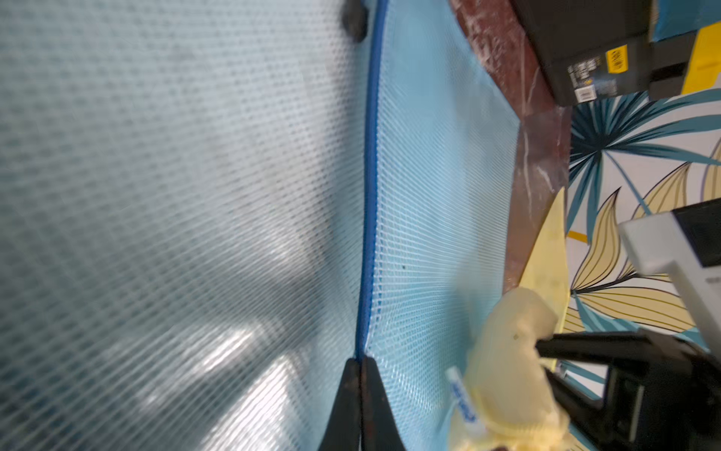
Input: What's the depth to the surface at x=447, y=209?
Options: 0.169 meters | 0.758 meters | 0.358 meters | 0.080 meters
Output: 0.169 meters
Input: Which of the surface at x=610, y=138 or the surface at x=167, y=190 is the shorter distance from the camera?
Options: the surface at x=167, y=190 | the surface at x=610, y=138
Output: the surface at x=167, y=190
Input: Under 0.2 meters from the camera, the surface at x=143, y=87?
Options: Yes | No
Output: Yes
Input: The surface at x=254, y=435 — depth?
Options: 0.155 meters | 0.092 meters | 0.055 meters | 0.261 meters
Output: 0.092 meters
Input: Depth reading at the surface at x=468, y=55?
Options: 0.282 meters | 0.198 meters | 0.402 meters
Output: 0.198 meters
